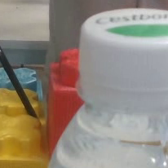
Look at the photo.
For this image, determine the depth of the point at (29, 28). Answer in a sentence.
In camera coordinates, the point at (29, 28) has a depth of 150.9cm.
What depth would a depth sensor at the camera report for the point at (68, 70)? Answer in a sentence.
The point at (68, 70) lies at roughly 90.4cm from the camera.
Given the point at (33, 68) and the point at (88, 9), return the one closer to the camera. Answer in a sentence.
In the comparison between the point at (33, 68) and the point at (88, 9), the closer to the camera is the point at (88, 9).
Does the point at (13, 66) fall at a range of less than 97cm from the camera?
no
